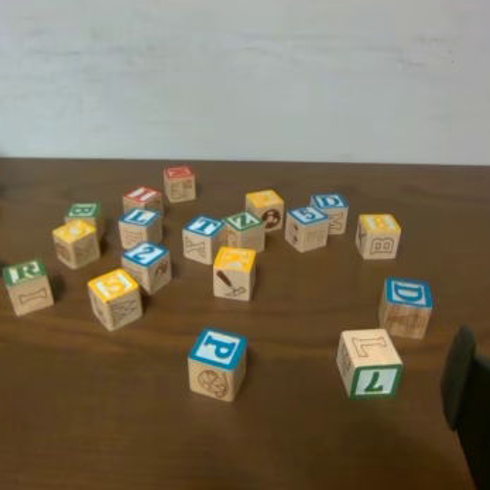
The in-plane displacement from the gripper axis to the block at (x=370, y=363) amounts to 10 cm right and 12 cm down.
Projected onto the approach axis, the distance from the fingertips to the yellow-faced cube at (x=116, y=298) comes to 21 cm.
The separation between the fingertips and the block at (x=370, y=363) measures 21 cm.
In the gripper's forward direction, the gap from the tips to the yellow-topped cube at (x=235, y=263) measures 25 cm.
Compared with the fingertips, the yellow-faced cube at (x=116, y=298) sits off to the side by 7 cm left.
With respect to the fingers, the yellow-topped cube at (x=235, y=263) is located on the right.
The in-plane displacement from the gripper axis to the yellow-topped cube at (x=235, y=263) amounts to 2 cm right and 10 cm down.
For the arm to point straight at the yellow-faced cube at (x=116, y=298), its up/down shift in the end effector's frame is 11 cm down.
